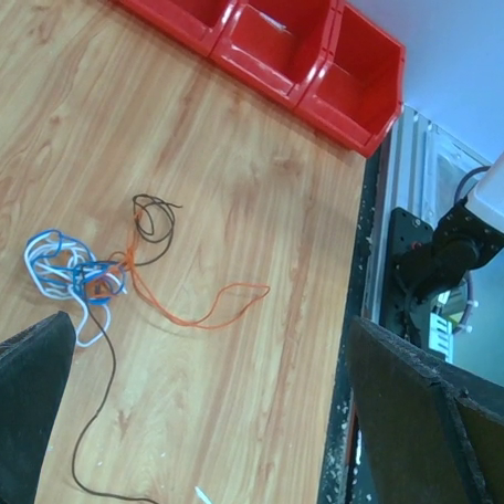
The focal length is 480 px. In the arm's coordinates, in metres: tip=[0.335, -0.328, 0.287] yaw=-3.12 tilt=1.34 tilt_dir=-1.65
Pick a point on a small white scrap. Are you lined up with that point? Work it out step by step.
Small white scrap: pixel (201, 494)
Where the gripper would land if it went straight down: (74, 422)
Offset right in the image ≈ 0.114 m
Offset up in the image ≈ -0.052 m
Image right, in the arm's axes = (cos(yaw), sin(yaw)) = (cos(-3.12), sin(-3.12)) = (-1.000, -0.022)
Image up, in the arm's axes = (-sin(yaw), cos(yaw)) = (0.022, -1.000)
Move = offset right * image right + offset up * image up = 0.114 * (-1.000, -0.022) + (-0.052) * (0.022, -1.000) = (-0.115, 0.049) m
Target = tip + move = (0.335, -0.328) + (-0.115, 0.049) = (0.220, -0.279) m
Distance to move = sqrt((-0.115)^2 + 0.049^2) = 0.125 m
Lined up (within 0.02 m)? 0.125 >= 0.02, so no
